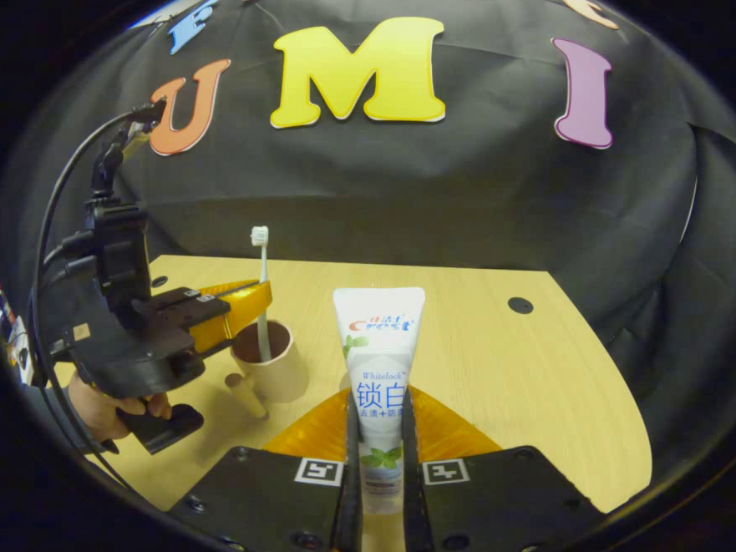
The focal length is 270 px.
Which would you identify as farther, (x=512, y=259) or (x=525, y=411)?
(x=512, y=259)

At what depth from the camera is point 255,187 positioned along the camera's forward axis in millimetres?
617

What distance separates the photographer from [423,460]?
7.0cm

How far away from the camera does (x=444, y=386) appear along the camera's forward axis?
353mm

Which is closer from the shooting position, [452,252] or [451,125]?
[451,125]

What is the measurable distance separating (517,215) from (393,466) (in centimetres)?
59.4

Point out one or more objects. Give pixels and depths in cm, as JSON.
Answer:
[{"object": "cup", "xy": [273, 367], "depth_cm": 27.1}, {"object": "desktop", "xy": [516, 367], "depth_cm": 36.6}]

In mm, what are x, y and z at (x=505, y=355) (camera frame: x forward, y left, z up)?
(392, -231, -154)

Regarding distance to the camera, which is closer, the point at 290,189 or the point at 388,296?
the point at 388,296

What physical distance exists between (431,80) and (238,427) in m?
0.768

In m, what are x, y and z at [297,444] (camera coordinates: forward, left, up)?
(0.081, 0.028, -0.073)

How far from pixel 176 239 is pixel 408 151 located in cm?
79.7

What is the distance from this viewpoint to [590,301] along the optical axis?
1.861 ft

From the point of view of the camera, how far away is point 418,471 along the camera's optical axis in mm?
61

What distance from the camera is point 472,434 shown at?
0.275 ft

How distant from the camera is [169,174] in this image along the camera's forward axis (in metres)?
0.641

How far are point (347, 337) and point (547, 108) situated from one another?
0.614 m

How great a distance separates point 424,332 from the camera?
1.500 ft
